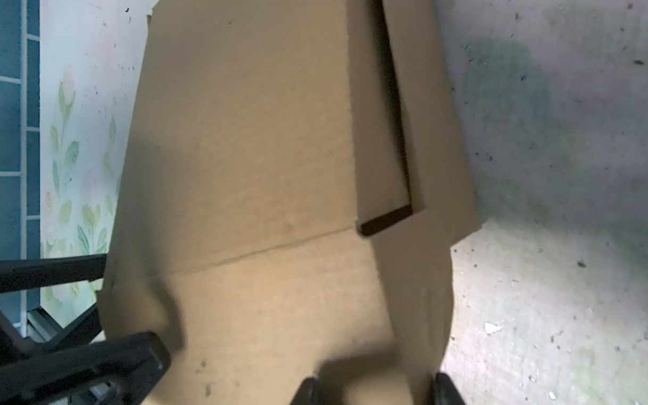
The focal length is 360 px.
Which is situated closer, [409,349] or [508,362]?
[409,349]

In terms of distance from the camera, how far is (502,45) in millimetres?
140

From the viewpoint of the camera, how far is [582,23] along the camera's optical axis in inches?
4.77

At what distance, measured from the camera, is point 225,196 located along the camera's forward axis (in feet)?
0.404

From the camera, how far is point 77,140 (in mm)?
470

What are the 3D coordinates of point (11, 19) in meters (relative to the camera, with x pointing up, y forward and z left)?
(0.248, 0.573, 0.443)

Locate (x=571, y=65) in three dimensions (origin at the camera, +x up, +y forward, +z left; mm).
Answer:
(49, 125, -94)

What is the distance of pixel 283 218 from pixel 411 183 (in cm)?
3.8

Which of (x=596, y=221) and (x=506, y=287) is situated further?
(x=506, y=287)

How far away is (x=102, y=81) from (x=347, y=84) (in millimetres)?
411

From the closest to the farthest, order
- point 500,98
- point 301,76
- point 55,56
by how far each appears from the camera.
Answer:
point 301,76 → point 500,98 → point 55,56

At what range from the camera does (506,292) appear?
146 millimetres

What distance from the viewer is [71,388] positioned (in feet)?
0.381

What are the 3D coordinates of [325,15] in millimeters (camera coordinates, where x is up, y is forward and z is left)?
(52, 107, -1)

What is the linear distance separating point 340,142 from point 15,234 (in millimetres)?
699

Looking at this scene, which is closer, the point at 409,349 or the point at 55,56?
the point at 409,349

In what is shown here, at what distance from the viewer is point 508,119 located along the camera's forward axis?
0.462 feet

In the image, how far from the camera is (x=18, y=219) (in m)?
0.612

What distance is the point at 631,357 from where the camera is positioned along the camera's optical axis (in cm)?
11.8

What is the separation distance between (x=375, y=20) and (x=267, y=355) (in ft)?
0.326

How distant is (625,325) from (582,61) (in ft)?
0.302

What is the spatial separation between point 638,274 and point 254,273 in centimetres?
13.1

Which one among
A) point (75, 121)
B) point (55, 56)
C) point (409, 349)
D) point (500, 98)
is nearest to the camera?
point (409, 349)
